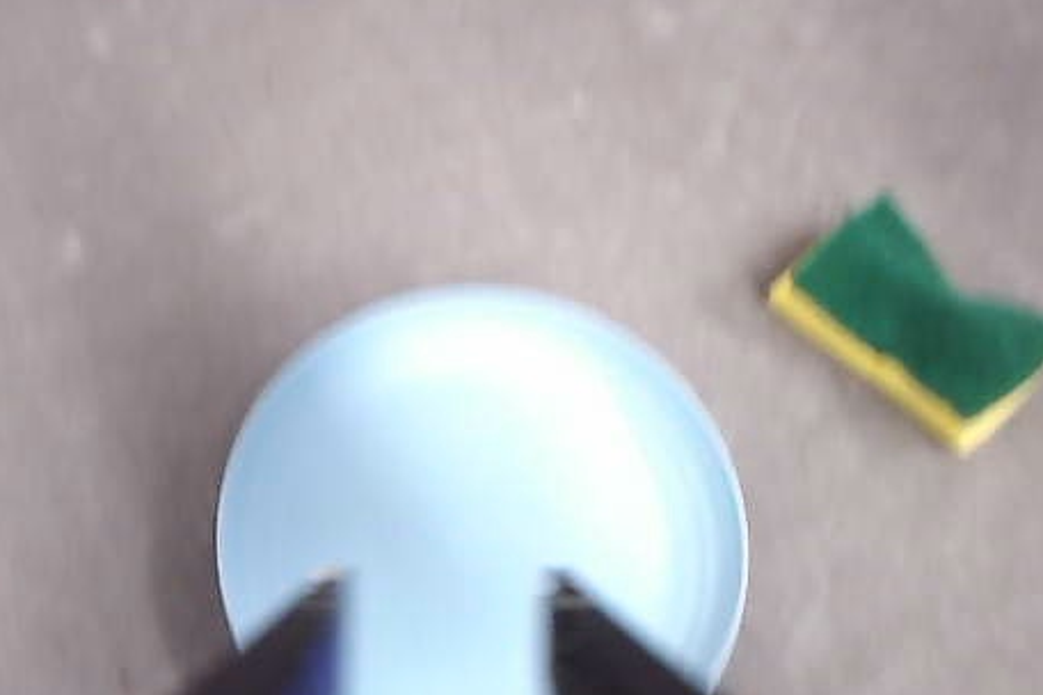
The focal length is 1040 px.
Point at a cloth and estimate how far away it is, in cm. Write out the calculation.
Pixel: (922, 321)
Opposite edges: (817, 238), (1024, 401)
Size in the image = √((1024 − 817)² + (401 − 238)²) = 263 px
True size ≈ 10.6 cm
Distance from the camera = focal length × true size ÷ size in the image = 1040 × 10.6 ÷ 263 = 41.9 cm
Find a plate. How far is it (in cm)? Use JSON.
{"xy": [481, 531], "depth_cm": 41.3}
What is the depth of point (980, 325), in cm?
42.7
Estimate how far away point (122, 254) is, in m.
0.477
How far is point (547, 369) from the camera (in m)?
0.442
